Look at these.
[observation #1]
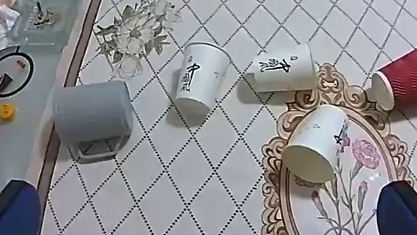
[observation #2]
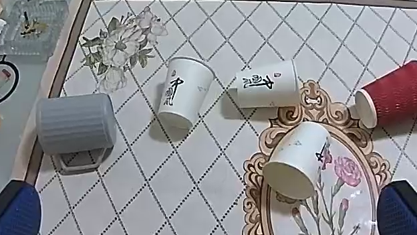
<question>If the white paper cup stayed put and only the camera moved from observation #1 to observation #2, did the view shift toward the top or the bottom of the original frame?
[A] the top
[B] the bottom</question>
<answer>A</answer>
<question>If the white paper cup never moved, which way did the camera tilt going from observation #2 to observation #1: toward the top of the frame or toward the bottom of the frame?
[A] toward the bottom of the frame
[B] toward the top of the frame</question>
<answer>A</answer>
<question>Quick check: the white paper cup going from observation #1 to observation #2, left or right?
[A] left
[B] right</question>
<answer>B</answer>
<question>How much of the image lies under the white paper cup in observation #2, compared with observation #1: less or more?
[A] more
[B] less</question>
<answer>B</answer>
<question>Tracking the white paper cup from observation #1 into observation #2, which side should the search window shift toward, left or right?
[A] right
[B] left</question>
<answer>A</answer>
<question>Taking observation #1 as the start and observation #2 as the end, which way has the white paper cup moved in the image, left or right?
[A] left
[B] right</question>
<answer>B</answer>
